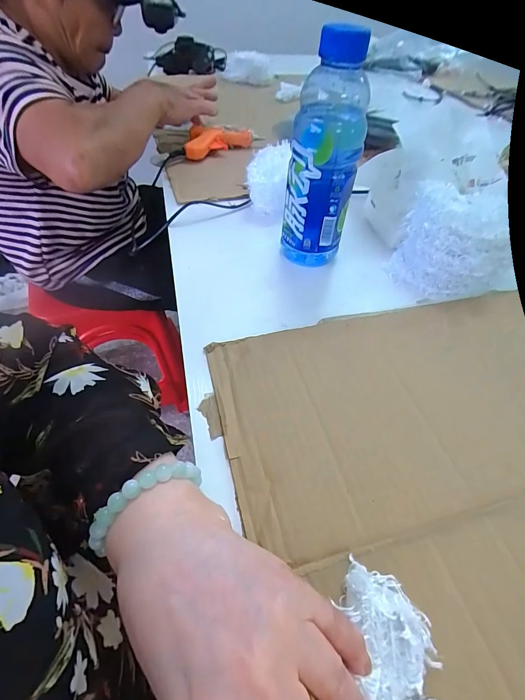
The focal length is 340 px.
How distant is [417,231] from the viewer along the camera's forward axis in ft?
1.236

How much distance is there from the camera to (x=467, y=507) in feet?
0.769

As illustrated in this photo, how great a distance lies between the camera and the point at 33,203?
23.61 inches

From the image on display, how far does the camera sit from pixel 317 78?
30.1cm

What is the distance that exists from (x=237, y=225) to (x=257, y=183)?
6.2 cm

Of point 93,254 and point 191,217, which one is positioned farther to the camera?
point 93,254

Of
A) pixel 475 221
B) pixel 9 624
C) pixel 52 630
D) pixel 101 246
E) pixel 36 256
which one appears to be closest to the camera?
pixel 9 624

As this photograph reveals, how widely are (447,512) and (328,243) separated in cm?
29.0

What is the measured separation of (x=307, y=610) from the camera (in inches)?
5.98

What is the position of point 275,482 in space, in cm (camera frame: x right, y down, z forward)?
(0.9, 9.3, 23.8)

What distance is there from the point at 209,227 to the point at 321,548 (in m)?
0.423

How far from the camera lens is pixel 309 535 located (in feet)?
0.716

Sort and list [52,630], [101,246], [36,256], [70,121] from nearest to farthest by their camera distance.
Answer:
[52,630], [70,121], [36,256], [101,246]

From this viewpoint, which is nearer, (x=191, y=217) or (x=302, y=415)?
(x=302, y=415)

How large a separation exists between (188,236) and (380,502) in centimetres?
41.4

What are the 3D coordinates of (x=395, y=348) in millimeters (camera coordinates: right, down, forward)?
(128, -1, 326)

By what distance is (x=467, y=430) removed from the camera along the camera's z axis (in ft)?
0.901

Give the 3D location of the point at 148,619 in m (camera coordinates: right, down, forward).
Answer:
(-0.049, 0.116, 0.146)

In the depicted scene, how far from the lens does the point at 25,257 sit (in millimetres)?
658

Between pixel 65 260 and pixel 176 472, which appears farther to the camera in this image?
pixel 65 260

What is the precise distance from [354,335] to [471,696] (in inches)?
9.73

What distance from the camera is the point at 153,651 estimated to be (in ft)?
0.454

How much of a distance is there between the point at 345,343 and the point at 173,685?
0.850 ft
